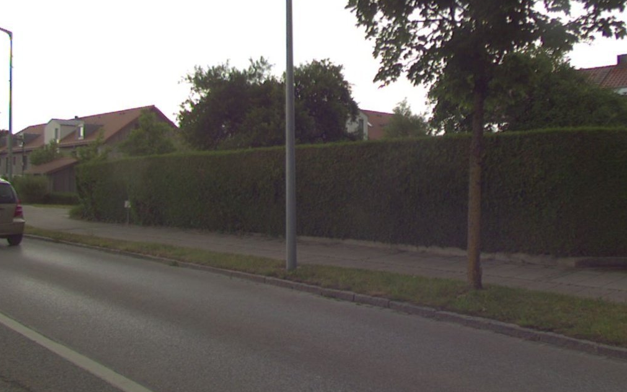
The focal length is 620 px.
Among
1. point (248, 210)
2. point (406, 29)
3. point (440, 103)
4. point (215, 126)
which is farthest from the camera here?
point (215, 126)

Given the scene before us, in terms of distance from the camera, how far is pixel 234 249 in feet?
42.5

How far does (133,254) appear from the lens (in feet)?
41.3

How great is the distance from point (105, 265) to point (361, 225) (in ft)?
16.7

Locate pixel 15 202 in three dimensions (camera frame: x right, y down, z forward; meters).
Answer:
(-6.31, 0.12, 13.05)

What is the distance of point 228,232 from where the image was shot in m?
16.0

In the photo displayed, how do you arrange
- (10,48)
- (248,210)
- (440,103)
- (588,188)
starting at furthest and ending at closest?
(10,48)
(440,103)
(248,210)
(588,188)

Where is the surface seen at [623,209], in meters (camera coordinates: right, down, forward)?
(4.96, 0.20, 9.92)

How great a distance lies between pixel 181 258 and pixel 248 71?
1720 cm

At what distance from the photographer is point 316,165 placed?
13.5 meters

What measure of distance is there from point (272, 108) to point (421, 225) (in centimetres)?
1194

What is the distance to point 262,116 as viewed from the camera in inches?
891

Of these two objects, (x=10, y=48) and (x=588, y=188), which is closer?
(x=588, y=188)

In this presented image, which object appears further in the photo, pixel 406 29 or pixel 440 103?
pixel 440 103

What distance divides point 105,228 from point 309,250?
28.8ft

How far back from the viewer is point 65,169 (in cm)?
4354

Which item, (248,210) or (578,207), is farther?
(248,210)

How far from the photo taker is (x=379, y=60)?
24.8 feet

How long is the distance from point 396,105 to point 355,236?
18988mm

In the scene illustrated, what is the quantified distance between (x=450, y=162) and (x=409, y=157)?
2.93 ft

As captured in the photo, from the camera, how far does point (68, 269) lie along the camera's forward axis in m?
10.7

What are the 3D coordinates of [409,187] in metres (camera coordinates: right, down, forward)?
(1.84, -0.16, 11.84)

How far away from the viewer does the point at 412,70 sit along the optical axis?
7.76 m
